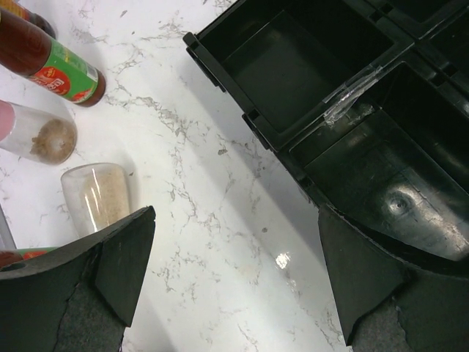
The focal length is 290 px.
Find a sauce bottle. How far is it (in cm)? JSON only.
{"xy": [31, 54], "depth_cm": 27.9}
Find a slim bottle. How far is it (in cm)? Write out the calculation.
Position in the image: (38, 136)
Edges: (28, 158), (41, 111)
Apparent size = √((41 − 28)² + (158 − 111)²) = 49 px
Physical size ≈ 5.7 cm
Depth = focal length × physical size ÷ apparent size = 290 × 5.7 ÷ 49 = 33.7 cm
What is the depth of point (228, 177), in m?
0.303
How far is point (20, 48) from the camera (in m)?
0.270
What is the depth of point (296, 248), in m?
0.272
